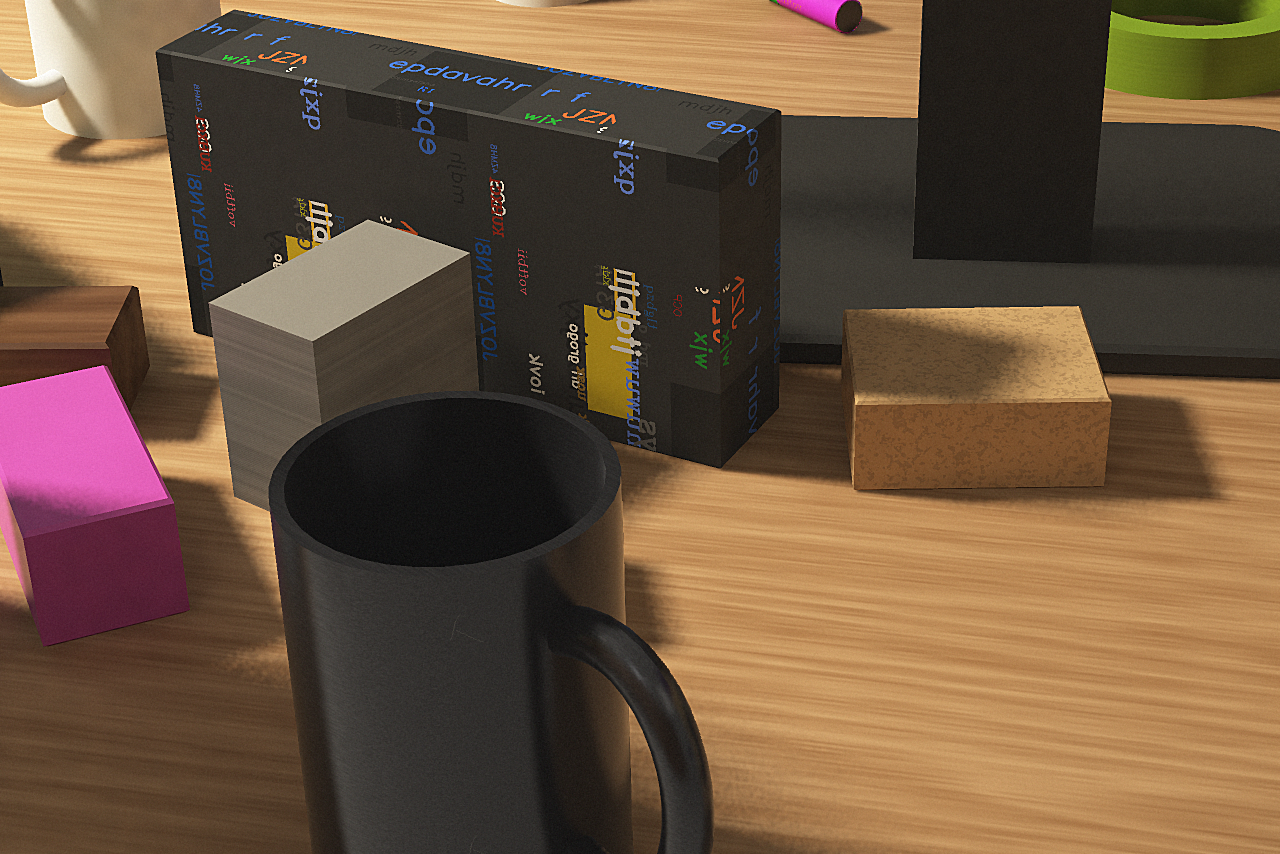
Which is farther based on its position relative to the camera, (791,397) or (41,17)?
(41,17)

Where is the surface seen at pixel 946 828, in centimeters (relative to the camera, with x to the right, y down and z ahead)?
(6.7, 8.8, 50.9)

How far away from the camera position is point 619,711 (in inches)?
18.33

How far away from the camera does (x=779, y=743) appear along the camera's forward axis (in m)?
0.536

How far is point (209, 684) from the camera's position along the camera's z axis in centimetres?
56.1

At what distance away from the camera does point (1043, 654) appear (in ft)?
1.850

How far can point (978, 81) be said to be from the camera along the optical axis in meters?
0.697

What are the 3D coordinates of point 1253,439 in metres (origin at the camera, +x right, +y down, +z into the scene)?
(0.172, 0.004, 0.649)

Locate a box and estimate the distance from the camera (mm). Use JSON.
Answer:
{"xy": [973, 399], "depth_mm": 616}

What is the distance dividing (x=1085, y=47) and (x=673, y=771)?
343mm

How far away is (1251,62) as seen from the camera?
0.855m

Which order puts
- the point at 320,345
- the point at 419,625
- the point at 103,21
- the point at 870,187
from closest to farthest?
the point at 419,625, the point at 320,345, the point at 870,187, the point at 103,21

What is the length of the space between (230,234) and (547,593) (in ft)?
0.964

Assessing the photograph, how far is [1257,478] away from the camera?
631 millimetres

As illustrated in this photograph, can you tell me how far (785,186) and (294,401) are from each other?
9.35 inches

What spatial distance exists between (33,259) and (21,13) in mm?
242

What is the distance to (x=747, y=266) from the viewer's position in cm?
62.5

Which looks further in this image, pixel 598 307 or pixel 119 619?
pixel 598 307
